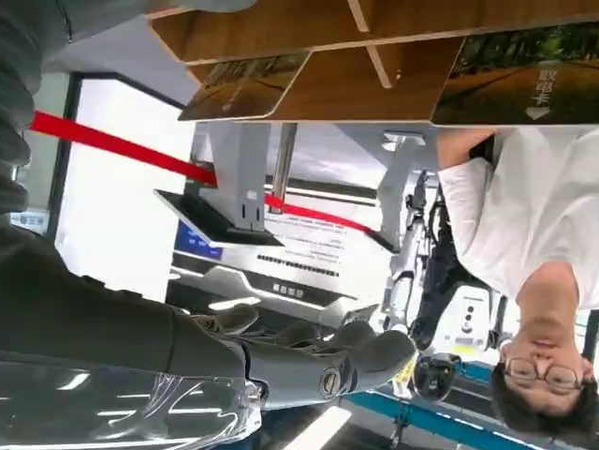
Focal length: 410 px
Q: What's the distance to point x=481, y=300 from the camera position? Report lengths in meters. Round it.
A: 1.88 m
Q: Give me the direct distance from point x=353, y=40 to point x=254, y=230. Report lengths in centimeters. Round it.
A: 134 cm
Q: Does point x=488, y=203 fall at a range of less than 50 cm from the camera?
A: no
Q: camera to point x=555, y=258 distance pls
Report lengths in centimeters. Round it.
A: 88 cm
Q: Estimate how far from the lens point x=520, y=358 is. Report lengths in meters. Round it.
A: 0.85 m
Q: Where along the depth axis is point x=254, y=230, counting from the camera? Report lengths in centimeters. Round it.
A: 147 cm
